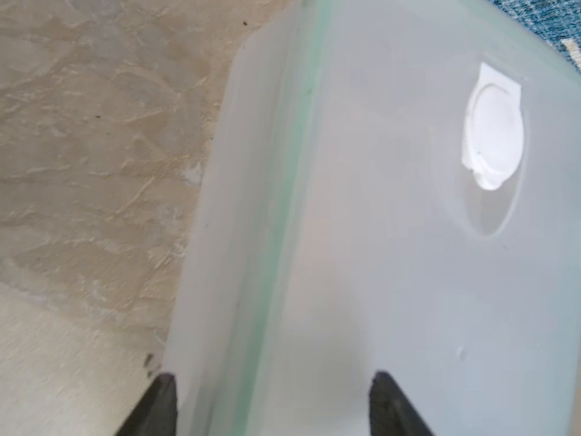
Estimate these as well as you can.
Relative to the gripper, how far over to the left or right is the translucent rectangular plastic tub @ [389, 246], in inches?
Estimate: 1.3 inches right.
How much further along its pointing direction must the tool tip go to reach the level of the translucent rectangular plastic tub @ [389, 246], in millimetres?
About 31 millimetres along the axis.
